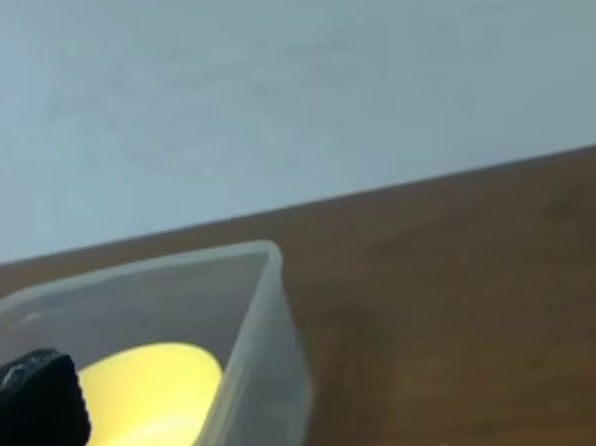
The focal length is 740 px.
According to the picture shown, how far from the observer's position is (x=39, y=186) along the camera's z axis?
744 mm

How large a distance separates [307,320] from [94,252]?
297mm

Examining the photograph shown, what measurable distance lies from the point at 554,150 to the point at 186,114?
322 mm

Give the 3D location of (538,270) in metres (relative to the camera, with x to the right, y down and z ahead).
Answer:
(0.166, 0.034, 0.495)

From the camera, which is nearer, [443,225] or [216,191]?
[443,225]

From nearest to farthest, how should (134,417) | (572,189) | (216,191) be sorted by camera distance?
(134,417) → (572,189) → (216,191)

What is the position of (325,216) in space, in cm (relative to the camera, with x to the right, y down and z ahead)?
(2.8, -0.7, 69.8)

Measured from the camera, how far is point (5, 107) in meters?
0.703

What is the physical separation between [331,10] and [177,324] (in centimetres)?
27.8

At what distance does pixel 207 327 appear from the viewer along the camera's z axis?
449 millimetres

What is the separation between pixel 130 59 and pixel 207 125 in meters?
0.084

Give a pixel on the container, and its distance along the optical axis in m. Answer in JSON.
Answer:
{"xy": [254, 361], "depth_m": 0.358}

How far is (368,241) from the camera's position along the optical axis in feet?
2.045

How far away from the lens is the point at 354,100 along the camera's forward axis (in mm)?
621

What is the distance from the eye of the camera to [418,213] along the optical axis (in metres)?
0.630

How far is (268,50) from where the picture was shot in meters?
0.613

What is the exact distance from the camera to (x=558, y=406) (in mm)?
386

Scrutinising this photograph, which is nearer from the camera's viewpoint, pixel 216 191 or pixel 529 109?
pixel 529 109
